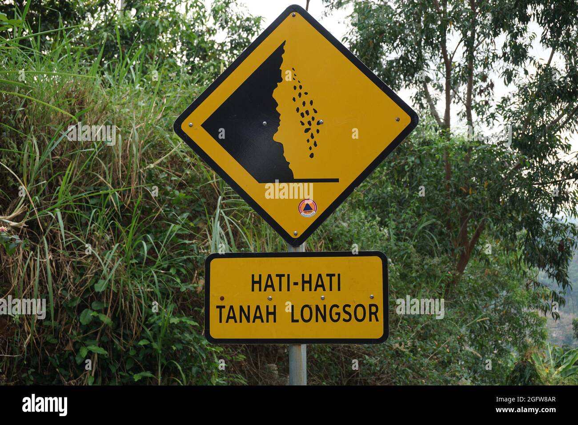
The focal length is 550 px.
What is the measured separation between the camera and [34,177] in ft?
12.2

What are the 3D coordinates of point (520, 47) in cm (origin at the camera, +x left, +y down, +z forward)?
(-385, -274, 905)

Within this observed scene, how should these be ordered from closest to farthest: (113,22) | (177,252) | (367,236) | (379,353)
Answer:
(177,252) → (379,353) → (367,236) → (113,22)

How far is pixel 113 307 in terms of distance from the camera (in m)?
3.49

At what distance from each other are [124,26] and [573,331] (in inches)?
456

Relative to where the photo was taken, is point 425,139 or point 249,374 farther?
point 425,139

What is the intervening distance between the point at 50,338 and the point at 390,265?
11.0 ft

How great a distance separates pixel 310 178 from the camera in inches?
81.6

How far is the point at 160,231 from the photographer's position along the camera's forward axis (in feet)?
13.1

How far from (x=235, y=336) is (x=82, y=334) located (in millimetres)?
1816

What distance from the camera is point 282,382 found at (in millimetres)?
4457

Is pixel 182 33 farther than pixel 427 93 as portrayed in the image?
No

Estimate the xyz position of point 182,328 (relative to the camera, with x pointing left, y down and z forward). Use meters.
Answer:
(0.69, 0.76, 3.57)

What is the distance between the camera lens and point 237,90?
85.9 inches

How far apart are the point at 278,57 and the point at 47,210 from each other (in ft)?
7.12

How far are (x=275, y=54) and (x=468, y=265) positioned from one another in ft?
33.9

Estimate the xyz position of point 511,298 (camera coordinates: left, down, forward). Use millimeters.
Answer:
(-4235, 1649, 10398)

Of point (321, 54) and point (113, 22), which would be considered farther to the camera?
point (113, 22)

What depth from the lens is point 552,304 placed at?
32.6 ft

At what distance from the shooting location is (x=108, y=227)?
3.77 m

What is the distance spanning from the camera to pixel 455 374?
5668 millimetres

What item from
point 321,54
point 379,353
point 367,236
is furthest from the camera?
point 367,236

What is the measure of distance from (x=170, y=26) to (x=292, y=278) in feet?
20.7
